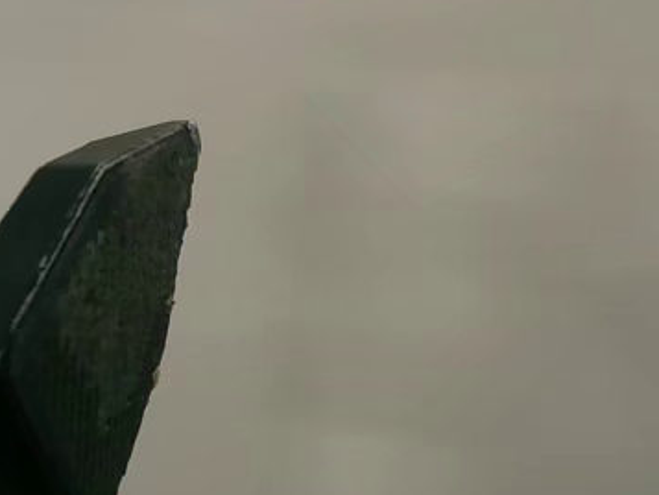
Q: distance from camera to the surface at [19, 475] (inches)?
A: Roughly 2.6 inches from the viewpoint.
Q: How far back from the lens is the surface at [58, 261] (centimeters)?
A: 6.5 centimeters or so.
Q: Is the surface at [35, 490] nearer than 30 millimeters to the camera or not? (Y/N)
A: N.
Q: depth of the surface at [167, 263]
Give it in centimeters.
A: The depth is 9.0 centimeters.
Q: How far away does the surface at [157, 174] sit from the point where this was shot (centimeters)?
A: I'd say 8.7 centimeters.
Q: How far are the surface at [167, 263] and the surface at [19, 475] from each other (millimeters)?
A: About 31 millimeters, straight-line.
